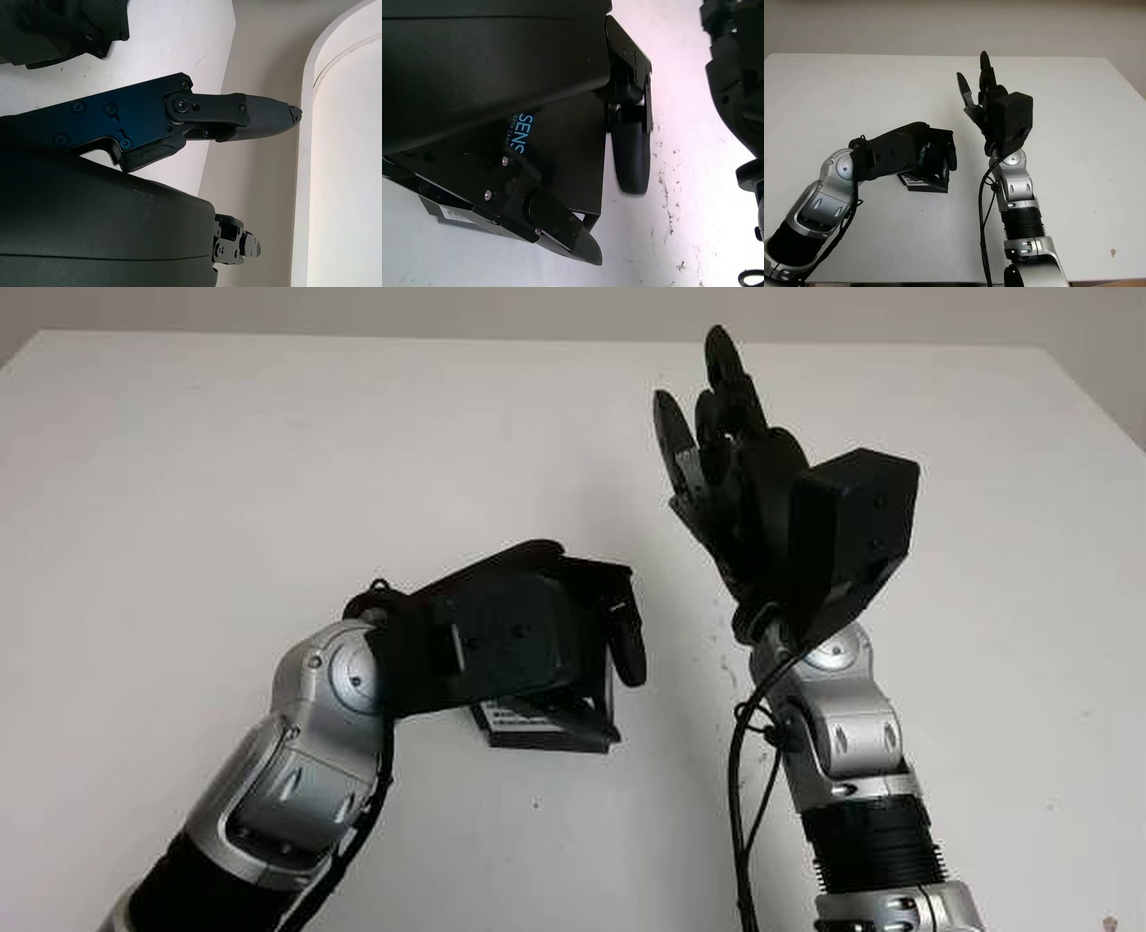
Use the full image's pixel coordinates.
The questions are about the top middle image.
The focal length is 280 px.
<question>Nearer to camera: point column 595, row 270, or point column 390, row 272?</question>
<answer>point column 390, row 272</answer>
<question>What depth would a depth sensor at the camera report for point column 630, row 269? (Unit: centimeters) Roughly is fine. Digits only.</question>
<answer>21</answer>
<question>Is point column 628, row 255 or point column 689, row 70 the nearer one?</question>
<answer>point column 628, row 255</answer>
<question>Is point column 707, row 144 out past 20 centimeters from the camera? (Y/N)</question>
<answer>Y.</answer>
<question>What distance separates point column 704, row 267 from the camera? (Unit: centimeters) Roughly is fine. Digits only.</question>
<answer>24</answer>
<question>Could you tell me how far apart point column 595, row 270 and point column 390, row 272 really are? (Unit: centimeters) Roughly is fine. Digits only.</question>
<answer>13</answer>
